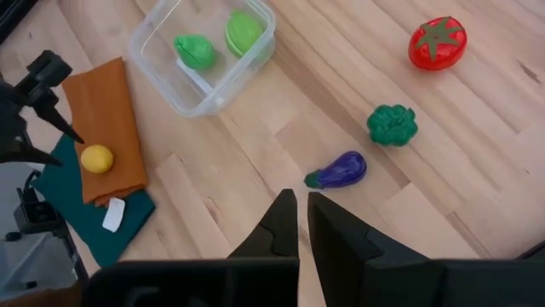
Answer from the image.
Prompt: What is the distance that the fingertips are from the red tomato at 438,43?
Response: 27.3 cm.

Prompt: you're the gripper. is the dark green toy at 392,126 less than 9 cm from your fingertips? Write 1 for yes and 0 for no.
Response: 0

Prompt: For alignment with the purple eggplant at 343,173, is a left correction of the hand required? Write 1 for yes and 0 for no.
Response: 0

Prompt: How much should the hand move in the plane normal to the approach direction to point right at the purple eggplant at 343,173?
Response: Right: 7.1 cm / down: 7.2 cm.

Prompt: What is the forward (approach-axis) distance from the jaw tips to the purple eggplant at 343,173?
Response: 19.0 cm.

